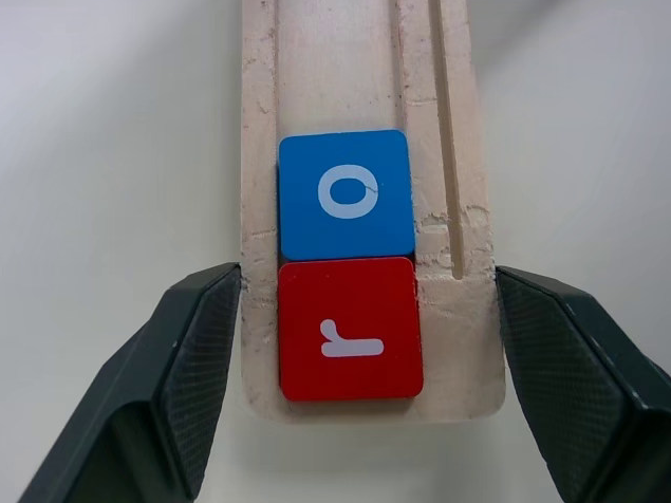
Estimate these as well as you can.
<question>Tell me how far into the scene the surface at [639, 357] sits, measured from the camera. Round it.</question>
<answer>0.06 m</answer>
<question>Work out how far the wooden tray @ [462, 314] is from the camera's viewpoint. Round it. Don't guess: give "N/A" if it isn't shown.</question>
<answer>0.10 m</answer>
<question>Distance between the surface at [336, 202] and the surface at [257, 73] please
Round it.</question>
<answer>0.05 m</answer>
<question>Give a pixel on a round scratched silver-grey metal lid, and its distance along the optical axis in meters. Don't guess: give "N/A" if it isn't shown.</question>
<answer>N/A</answer>
